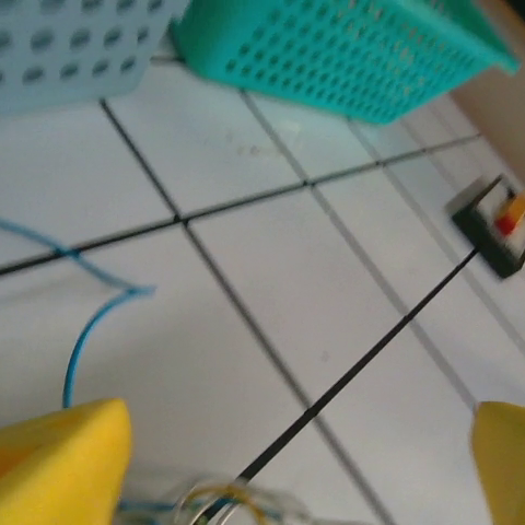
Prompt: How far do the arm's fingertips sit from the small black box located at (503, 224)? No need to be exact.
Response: 0.33 m

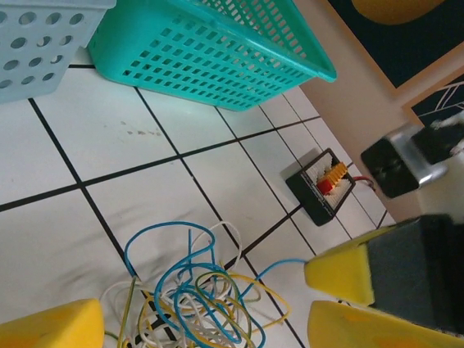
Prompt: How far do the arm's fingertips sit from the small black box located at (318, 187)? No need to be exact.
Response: 0.33 m

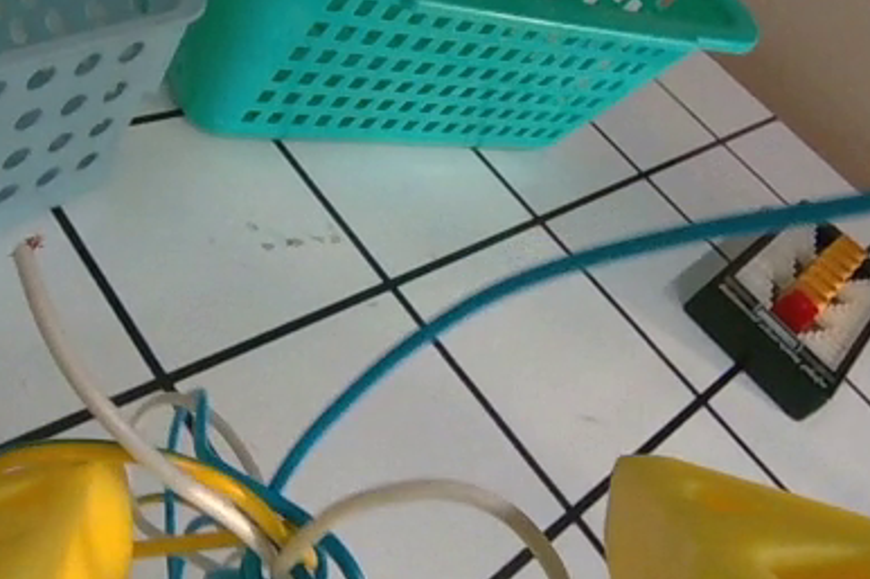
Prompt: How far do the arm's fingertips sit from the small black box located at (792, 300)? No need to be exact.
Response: 0.36 m

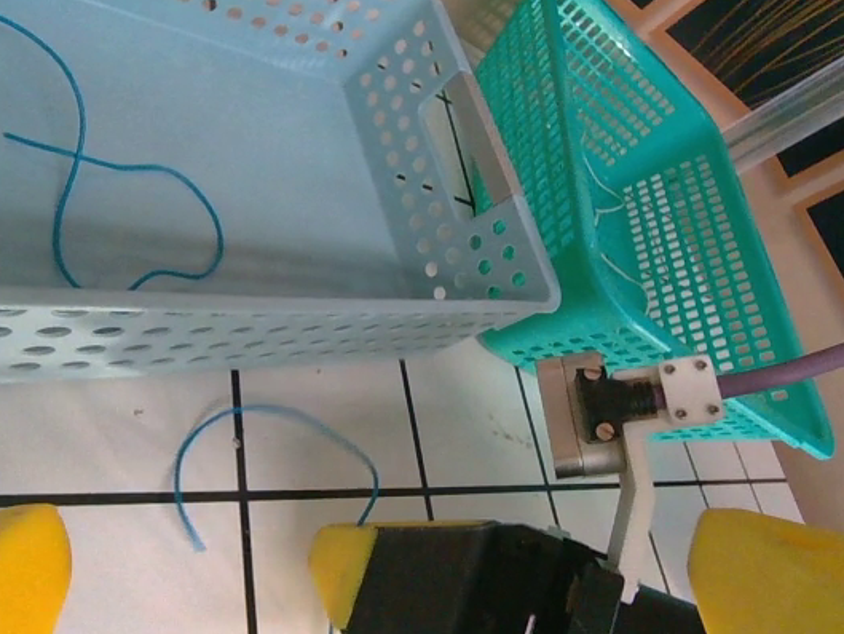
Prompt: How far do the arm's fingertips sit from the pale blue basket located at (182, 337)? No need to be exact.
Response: 0.13 m

